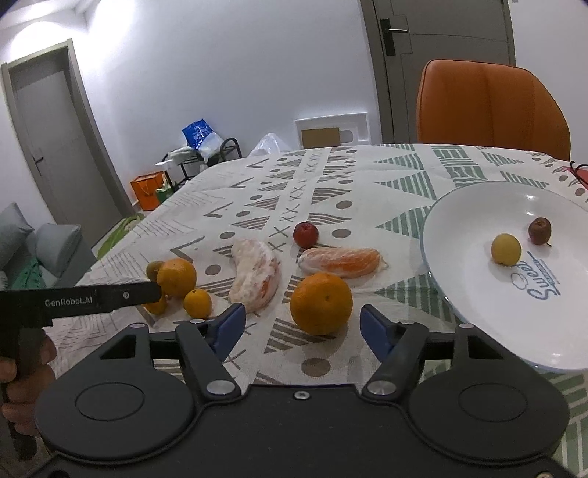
range to pixel (515, 138): 0.53 metres
range to pixel (372, 136): 1.55 metres
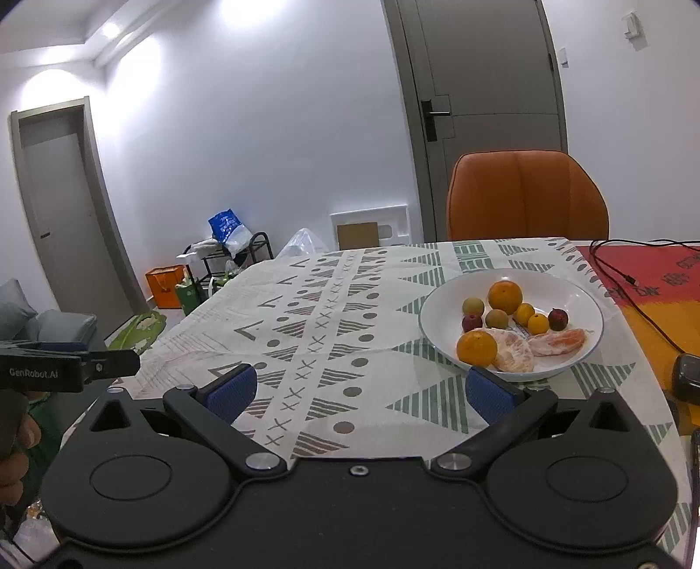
range to pixel (88, 289): 1.96 metres
range to pixel (284, 265): 0.69 metres
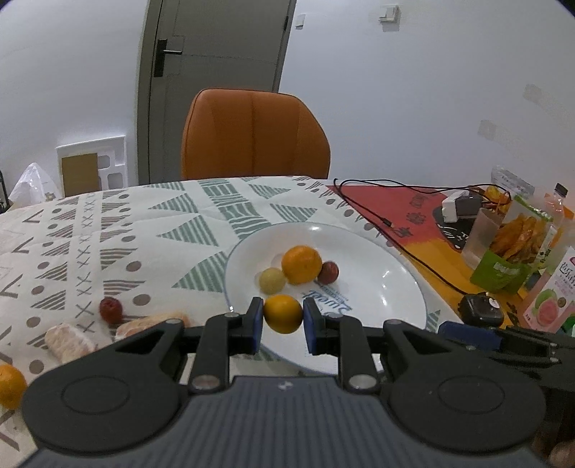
range to pixel (137, 55): 1.04 metres
range to pixel (203, 243): 0.32 metres
